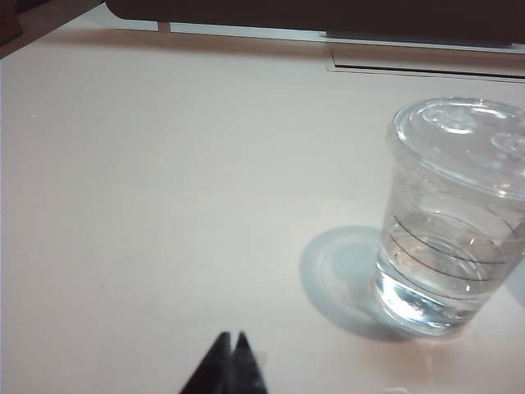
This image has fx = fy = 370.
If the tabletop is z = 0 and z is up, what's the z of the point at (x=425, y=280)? 2 inches.
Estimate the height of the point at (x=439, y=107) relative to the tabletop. 5 inches.
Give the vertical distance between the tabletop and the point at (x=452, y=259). 3 inches.
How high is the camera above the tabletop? 8 inches.
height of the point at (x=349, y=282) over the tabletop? 0 inches.
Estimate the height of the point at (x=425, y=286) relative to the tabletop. 2 inches.
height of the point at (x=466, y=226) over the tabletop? 4 inches.
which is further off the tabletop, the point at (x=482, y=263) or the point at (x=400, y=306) The point at (x=482, y=263).
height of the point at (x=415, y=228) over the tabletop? 3 inches.
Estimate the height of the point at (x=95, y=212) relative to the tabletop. 0 inches.
